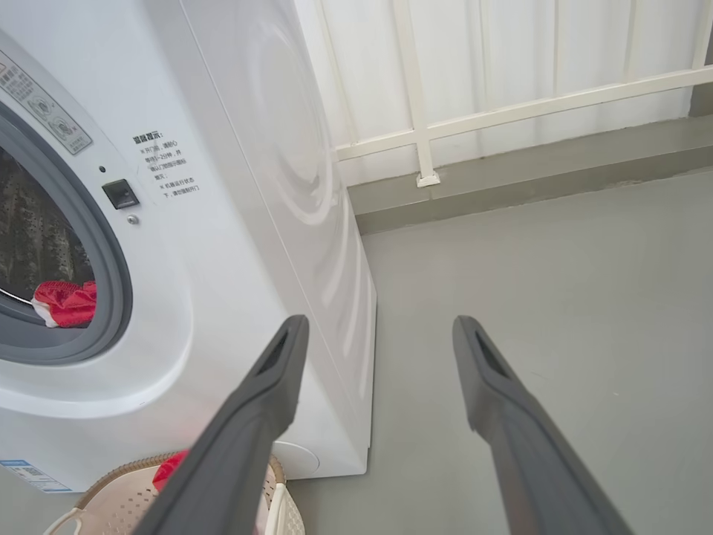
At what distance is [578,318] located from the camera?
0.620 metres

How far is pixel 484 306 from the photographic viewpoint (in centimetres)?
71.0

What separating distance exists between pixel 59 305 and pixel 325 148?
0.409 metres

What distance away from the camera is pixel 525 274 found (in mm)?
748

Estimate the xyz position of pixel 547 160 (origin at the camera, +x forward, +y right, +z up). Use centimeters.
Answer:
(100.6, 53.9, 30.4)

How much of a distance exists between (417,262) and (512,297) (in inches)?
9.91

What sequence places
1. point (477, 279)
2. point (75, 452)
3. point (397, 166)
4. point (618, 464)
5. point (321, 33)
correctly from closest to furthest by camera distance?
point (618, 464) < point (75, 452) < point (477, 279) < point (321, 33) < point (397, 166)

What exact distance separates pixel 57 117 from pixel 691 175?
47.89 inches

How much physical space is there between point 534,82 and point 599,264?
556 millimetres

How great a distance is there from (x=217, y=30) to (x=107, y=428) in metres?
0.470

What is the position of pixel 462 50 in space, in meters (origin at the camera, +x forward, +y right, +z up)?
(0.932, 0.277, 0.567)

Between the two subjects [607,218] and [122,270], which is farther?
[607,218]

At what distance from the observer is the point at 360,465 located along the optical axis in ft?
1.561

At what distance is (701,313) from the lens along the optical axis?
1.813 ft

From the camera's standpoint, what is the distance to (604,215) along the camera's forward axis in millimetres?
835

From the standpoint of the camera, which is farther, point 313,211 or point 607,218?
point 607,218

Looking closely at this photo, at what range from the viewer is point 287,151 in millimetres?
392

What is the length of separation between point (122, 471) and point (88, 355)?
0.578 feet

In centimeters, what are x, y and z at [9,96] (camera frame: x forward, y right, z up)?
(25.4, -24.7, 12.2)

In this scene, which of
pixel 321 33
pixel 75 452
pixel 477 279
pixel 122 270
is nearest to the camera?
pixel 122 270

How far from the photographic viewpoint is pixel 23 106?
25.7 cm

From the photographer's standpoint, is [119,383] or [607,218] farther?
[607,218]

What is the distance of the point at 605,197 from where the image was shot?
2.933ft
